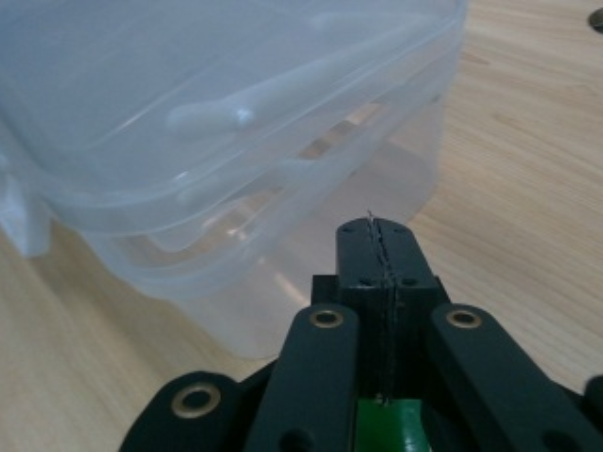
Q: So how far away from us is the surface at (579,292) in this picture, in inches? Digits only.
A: 8.0
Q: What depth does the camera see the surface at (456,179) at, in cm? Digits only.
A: 26.1
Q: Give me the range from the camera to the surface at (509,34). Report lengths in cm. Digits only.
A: 34.0
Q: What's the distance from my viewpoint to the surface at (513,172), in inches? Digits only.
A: 10.1
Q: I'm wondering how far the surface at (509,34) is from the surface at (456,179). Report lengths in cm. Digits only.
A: 17.6
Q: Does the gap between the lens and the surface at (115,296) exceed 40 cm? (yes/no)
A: No.
